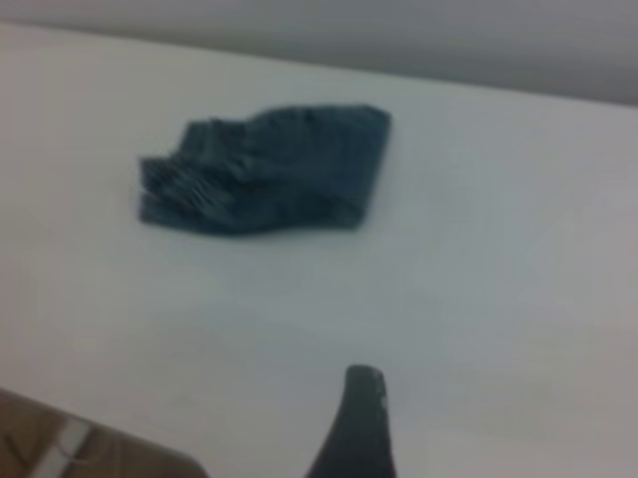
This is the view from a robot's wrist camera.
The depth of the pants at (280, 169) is 701 millimeters.
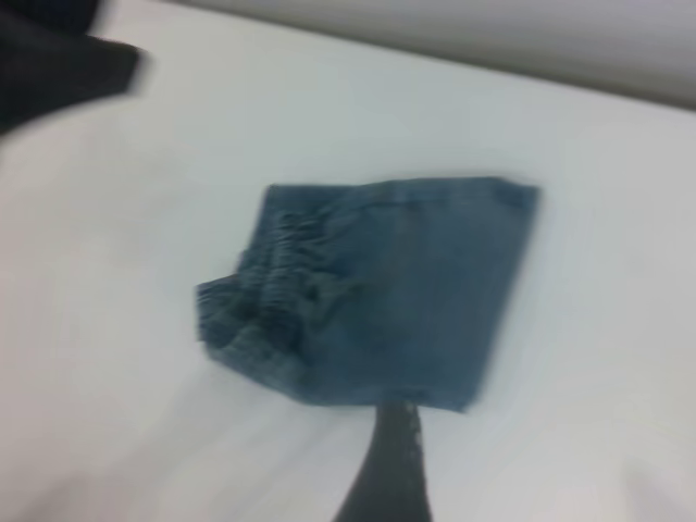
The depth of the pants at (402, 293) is 577 millimeters.
